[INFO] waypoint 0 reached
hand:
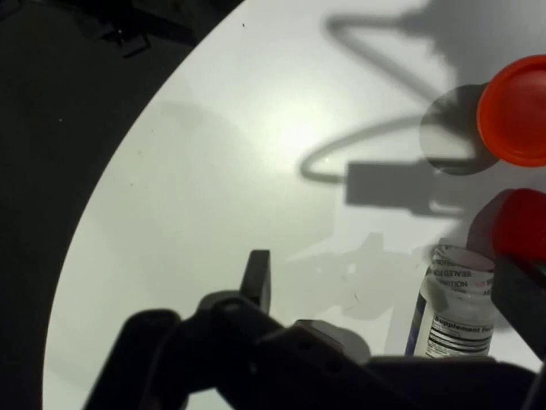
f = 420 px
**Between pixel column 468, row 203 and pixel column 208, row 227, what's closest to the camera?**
pixel column 468, row 203

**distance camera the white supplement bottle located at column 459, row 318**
22.8 centimetres

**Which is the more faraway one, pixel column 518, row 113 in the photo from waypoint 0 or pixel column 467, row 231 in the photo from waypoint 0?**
pixel column 467, row 231 in the photo from waypoint 0

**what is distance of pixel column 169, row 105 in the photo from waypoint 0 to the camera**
29.0 centimetres

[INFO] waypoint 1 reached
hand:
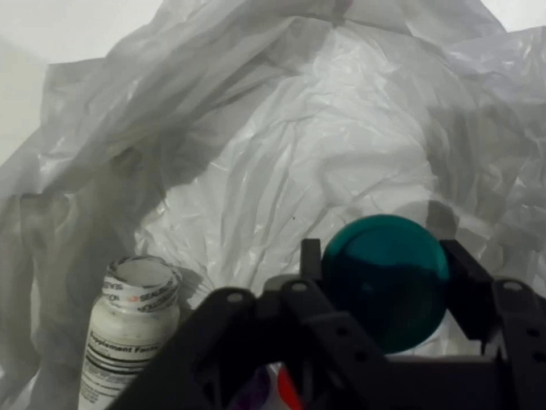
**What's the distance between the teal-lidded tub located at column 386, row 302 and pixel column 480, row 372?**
6.8 centimetres

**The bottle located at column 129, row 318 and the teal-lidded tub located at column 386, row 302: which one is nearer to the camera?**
the teal-lidded tub

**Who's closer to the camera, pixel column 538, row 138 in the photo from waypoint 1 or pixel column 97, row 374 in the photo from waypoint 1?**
pixel column 538, row 138 in the photo from waypoint 1

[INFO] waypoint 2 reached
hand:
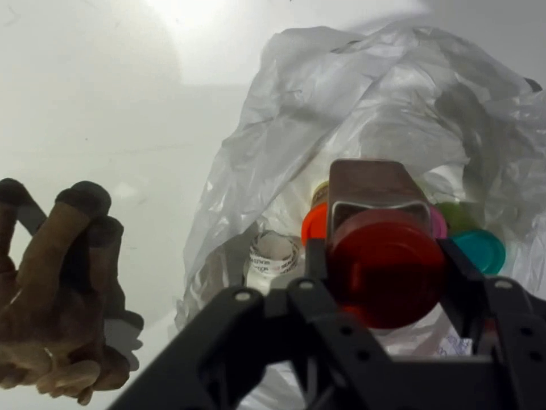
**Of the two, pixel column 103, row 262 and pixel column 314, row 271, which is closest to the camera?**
pixel column 314, row 271

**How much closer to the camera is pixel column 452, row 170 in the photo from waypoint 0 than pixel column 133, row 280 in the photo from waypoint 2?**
15.1 centimetres

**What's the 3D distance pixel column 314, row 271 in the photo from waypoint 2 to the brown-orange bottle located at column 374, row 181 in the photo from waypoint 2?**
7.0 centimetres

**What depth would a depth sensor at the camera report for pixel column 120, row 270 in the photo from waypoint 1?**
22.8 centimetres

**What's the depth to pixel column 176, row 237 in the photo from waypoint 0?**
31.5 centimetres

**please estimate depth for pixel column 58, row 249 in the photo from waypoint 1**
21.5 centimetres

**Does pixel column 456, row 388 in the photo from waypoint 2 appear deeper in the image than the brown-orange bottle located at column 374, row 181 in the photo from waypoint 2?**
no

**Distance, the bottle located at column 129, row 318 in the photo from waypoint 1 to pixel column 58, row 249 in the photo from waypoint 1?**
4.9 centimetres

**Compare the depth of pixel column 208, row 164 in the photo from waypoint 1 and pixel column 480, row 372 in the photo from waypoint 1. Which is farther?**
pixel column 208, row 164 in the photo from waypoint 1

